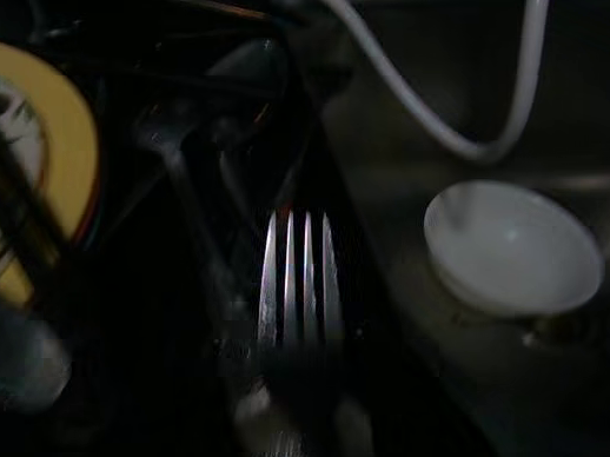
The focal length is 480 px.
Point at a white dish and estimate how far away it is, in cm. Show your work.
Position in the image: (511, 252)
Edge pixels: (429, 248), (597, 248)
Size in pixels = 597 - 429 = 168 px
Physical size ≈ 14.3 cm
Depth = focal length * physical size / size in pixels = 480 * 14.3 / 168 = 40.9 cm
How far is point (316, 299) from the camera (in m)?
0.10
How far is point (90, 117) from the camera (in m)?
0.17
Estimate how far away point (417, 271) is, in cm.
41.8
